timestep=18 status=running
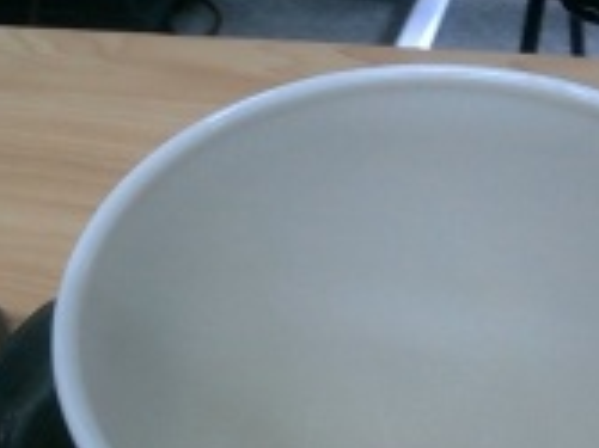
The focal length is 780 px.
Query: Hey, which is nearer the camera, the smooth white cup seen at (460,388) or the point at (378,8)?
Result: smooth white cup seen at (460,388)
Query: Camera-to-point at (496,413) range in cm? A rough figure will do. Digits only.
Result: 11
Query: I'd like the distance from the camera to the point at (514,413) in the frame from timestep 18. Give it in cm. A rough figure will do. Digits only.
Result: 11
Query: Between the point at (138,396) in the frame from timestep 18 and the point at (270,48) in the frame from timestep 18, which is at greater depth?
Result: point at (270,48) in the frame from timestep 18
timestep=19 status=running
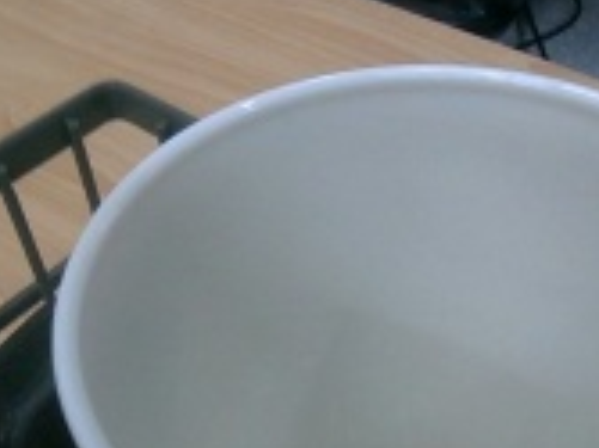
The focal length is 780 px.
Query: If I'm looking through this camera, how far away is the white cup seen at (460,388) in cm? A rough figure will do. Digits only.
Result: 11
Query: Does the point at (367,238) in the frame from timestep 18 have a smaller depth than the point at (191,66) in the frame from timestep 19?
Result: Yep
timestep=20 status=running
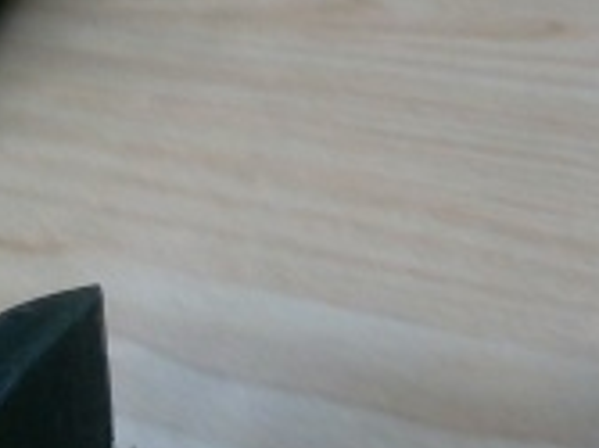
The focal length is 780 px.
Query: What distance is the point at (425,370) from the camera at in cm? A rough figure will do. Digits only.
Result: 13
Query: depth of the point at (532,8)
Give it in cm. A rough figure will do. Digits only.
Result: 20
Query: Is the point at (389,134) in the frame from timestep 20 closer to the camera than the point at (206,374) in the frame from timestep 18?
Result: Nope
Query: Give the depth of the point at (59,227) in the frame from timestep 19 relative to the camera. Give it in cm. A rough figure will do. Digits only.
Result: 31
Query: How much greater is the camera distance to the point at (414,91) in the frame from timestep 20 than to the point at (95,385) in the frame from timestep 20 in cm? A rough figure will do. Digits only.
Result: 9
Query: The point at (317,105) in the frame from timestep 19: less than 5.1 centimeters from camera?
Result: Nope
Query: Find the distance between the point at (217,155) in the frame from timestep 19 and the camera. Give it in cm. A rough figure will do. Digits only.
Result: 8
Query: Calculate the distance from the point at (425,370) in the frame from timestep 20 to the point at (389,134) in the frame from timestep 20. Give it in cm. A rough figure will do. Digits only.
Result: 6
